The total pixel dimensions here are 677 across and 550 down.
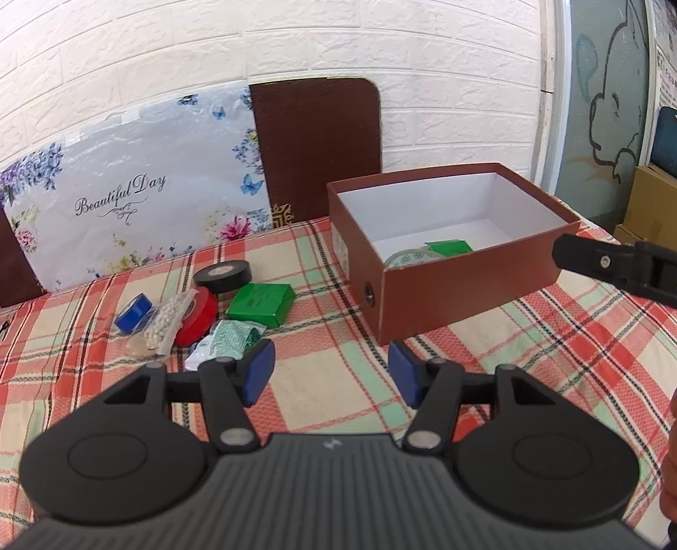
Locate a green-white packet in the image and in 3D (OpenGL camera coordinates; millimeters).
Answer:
(230,343), at (-100, -64, -278)

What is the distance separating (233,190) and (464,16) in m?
0.53

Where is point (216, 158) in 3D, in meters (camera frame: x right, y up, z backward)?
(-0.173, 0.166, -0.408)

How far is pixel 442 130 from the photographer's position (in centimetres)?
53.0

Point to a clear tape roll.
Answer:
(406,258)

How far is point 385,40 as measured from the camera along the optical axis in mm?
404

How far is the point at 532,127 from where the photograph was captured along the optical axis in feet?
1.95

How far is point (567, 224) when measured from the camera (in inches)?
11.10

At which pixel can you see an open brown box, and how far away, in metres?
(445,296), 0.280 metres

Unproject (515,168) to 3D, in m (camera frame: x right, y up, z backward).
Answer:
(0.426, 0.254, -0.647)

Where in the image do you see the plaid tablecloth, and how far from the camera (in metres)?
(546, 353), 0.269 metres

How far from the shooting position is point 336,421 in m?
0.24

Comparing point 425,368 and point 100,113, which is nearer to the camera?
point 425,368

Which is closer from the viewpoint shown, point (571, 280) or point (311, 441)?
point (311, 441)

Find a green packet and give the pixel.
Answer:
[449, 248]

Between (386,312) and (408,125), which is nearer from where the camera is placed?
(386,312)

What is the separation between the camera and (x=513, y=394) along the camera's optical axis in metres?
0.07

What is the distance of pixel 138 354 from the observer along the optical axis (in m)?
0.28

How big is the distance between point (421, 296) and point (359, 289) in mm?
77

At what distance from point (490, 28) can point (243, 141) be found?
1.742 ft

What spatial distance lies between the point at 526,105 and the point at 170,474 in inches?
31.90

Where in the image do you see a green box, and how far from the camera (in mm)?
(261,304), 328 mm

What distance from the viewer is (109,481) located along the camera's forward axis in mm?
39
